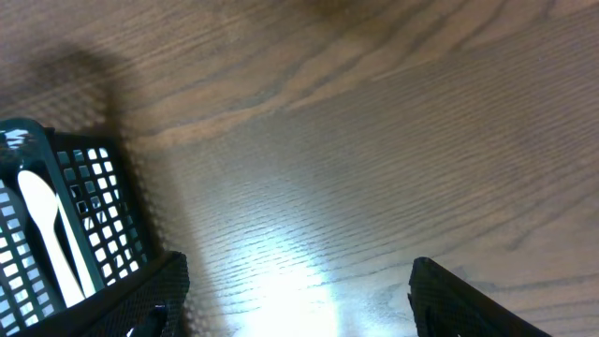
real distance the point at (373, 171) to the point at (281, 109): 0.097 metres
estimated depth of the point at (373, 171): 0.263 metres
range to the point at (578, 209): 0.256 metres
